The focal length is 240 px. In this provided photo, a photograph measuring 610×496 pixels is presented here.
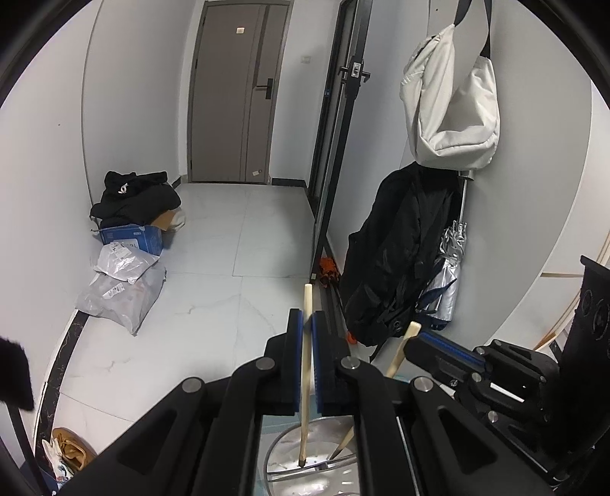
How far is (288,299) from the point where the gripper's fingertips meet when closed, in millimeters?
976

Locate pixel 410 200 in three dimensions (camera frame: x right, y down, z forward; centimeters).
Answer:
(19.5, -11.1, 39.0)

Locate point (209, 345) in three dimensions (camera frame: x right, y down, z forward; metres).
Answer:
(-0.370, 0.331, 0.822)

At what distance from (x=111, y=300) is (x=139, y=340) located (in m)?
0.21

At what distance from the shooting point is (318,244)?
1054mm

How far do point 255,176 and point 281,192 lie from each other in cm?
36.5

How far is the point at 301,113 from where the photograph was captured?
193.4cm

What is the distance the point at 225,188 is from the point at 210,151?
17.29 inches

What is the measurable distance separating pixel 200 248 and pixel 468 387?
1411 millimetres

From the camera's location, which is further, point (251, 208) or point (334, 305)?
point (251, 208)

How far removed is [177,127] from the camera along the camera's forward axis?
176.0cm

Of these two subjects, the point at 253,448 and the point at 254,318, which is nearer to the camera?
the point at 253,448

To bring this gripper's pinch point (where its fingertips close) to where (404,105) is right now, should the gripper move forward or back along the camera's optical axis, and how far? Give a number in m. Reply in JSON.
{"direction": "forward", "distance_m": 0.166}

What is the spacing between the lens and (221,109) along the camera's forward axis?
5.901 feet

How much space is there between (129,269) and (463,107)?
1.26 metres

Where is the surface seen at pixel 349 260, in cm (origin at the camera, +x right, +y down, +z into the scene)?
(13.4, -0.2, 70.1)

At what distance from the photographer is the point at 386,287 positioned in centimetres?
46.3

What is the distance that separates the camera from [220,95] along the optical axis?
1704 millimetres

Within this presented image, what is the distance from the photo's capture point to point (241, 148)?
2.08 m

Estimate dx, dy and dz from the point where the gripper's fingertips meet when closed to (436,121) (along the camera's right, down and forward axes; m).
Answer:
(0.218, -0.264, 0.161)

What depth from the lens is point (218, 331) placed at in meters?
0.89

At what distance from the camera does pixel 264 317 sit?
98.6cm

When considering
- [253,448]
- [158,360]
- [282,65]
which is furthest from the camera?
[282,65]

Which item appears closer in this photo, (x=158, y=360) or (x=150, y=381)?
(x=150, y=381)

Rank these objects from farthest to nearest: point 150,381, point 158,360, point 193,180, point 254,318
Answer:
point 193,180 > point 254,318 > point 158,360 > point 150,381

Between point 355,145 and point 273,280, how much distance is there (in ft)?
2.49

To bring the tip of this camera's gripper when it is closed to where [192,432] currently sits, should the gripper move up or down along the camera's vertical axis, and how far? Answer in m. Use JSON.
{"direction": "down", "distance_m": 0.016}
